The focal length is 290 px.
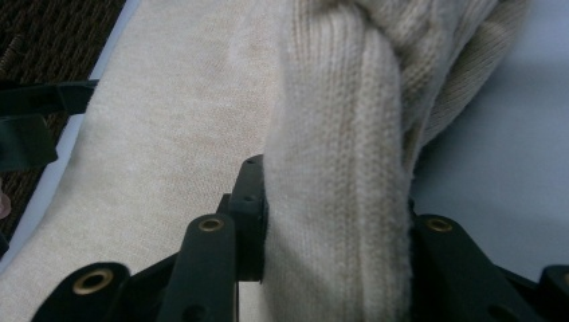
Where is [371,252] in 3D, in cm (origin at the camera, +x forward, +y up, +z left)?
(5.7, -1.8, -1.7)

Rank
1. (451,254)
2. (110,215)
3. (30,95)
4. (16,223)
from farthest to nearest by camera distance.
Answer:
(16,223) > (30,95) > (110,215) > (451,254)

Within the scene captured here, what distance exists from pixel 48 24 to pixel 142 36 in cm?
24.6

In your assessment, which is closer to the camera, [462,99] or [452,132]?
[462,99]

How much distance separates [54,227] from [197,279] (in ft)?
0.406

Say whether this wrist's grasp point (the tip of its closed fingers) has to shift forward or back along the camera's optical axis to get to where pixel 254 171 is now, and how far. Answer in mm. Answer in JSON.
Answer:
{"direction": "back", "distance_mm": 28}

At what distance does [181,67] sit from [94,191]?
70 millimetres

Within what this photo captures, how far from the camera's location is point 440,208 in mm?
99

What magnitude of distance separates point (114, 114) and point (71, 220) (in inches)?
2.09

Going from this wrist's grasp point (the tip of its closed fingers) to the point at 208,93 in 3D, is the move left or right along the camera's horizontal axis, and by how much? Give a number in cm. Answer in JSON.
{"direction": "left", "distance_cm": 3.6}

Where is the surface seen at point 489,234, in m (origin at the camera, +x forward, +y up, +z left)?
(0.090, -0.023, -0.064)

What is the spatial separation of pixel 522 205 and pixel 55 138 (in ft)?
1.339

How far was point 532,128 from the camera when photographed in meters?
0.092

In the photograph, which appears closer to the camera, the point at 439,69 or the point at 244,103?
the point at 439,69

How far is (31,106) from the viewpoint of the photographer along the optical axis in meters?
0.188

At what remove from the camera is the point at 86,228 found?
0.124 m

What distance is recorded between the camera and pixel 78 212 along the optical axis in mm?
131

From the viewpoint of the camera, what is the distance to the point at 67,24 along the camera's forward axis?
0.320 meters

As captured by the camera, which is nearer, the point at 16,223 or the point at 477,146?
the point at 477,146

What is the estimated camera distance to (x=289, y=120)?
0.064 meters

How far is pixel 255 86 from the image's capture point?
9.5cm

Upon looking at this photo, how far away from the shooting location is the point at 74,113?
0.709 ft

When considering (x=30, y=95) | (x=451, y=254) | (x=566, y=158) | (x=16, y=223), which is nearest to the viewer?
(x=451, y=254)

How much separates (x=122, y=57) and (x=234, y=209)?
13.1 cm

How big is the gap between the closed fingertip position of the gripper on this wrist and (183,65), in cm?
6.8

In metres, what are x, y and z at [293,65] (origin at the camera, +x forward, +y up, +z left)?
(0.061, 0.020, -0.002)

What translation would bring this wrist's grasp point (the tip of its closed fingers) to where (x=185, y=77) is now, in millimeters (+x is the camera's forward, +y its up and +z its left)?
(2, 39, 48)
